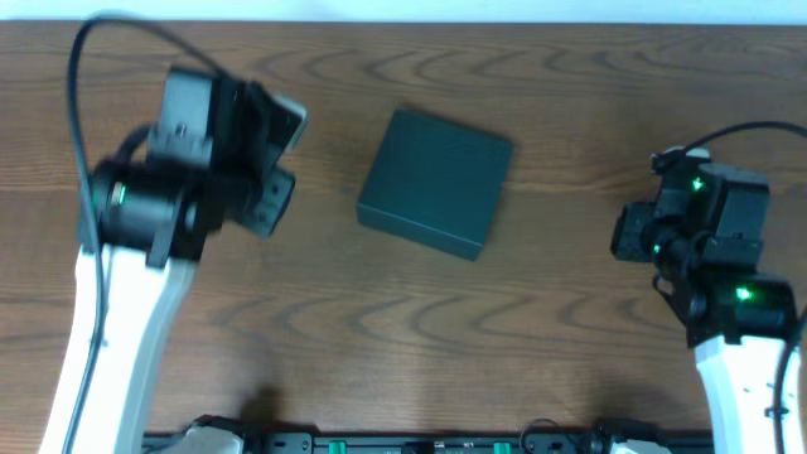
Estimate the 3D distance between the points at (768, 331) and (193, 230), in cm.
45.0
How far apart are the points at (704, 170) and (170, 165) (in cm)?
46.5
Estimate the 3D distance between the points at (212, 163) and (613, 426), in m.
0.556
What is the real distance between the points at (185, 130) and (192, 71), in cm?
4.4
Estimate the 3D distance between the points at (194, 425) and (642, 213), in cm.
56.3
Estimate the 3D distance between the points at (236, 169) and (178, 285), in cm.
13.6
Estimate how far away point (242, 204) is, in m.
0.517
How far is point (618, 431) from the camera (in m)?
0.684
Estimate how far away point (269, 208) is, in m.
0.563
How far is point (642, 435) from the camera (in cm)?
68.0
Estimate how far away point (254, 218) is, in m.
0.566
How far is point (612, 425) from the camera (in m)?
0.698
